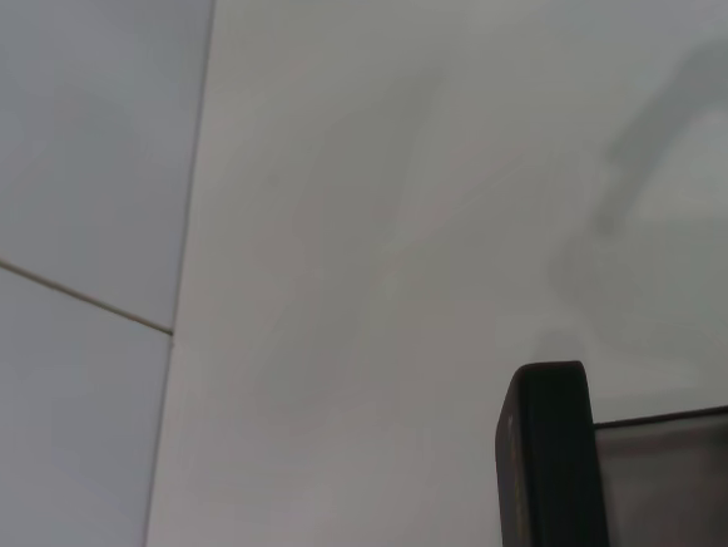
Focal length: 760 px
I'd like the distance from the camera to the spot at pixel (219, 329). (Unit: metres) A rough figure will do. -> 0.44
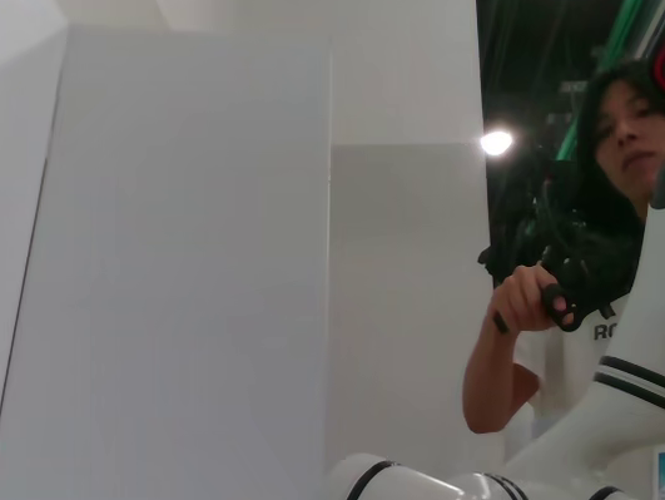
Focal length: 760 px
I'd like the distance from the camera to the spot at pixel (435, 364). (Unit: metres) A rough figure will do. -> 1.84
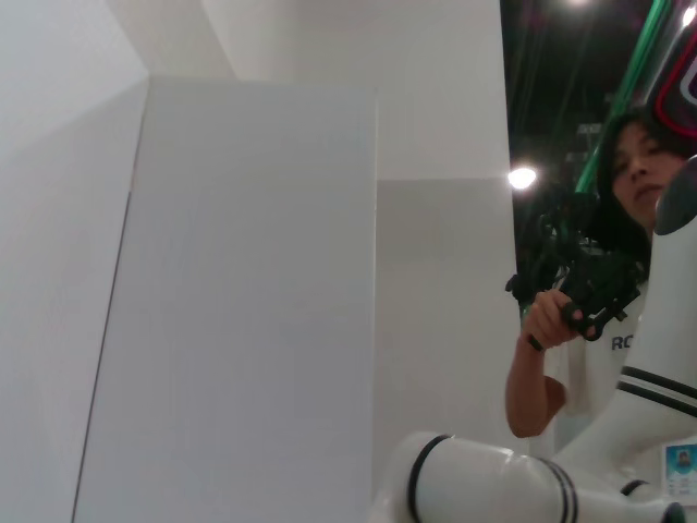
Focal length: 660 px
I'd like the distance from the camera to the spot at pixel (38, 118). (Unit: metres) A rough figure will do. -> 0.83
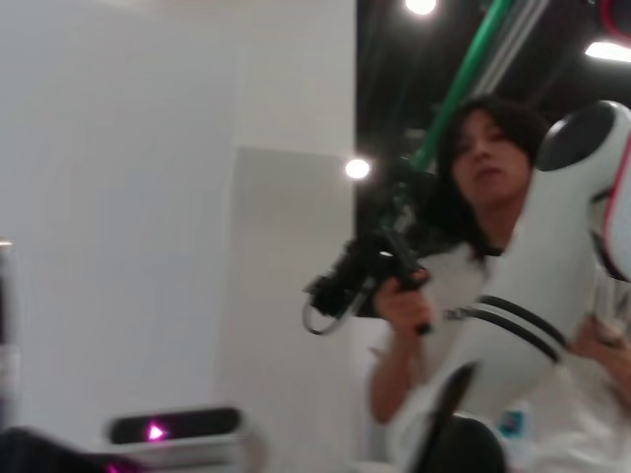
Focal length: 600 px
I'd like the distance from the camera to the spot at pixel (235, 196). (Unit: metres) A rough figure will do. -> 1.93
